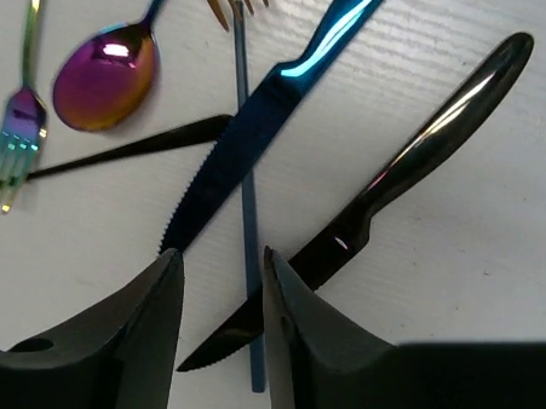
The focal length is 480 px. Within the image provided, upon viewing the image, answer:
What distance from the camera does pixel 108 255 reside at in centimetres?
24.0

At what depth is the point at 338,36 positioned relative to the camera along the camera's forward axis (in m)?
0.20

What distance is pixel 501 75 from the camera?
19.6cm

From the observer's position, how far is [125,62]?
202 mm

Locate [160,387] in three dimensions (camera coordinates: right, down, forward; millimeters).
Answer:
(-28, 45, 115)

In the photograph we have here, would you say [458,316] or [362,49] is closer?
[362,49]

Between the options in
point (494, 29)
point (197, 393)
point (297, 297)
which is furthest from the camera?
point (197, 393)

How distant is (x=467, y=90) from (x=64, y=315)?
22.8cm

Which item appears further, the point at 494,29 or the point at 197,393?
the point at 197,393

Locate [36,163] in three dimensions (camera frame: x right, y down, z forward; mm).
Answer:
(-120, -21, 233)

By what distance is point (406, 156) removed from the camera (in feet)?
0.68

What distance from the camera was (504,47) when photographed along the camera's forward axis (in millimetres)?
195

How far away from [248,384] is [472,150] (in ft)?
0.52

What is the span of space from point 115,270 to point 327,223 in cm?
11.2

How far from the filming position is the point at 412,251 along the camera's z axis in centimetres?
22.0

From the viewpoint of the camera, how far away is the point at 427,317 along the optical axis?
0.23 metres

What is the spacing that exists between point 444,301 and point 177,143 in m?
0.14

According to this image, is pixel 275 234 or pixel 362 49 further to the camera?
pixel 275 234

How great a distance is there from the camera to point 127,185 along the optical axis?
0.756 feet

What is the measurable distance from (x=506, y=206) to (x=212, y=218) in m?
0.13

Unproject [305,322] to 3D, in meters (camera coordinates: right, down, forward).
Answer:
(0.006, 0.022, 0.089)

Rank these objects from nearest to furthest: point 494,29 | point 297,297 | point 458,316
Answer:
point 297,297
point 494,29
point 458,316
